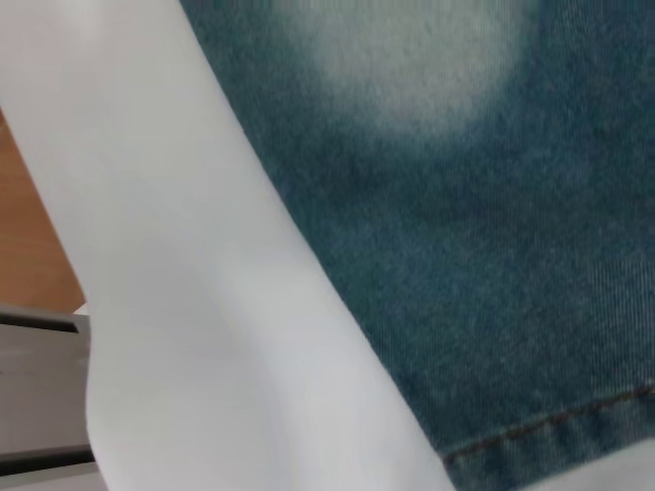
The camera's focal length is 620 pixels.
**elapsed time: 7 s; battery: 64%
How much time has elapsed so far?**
7 seconds have elapsed.

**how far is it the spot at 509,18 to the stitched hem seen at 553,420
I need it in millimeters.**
139 millimeters.

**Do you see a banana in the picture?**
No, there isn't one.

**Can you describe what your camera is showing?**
A close-up of blue denim with a faded patch and a stitched hem lies against a smooth white surface, with a bit of brown surface and some grey and black parts at the left edge.

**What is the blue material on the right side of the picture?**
It is a piece of denim, like part of a pair of jeans.

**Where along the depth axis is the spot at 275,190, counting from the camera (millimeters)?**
245 millimeters.

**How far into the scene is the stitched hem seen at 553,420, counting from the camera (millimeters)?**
196 millimeters.

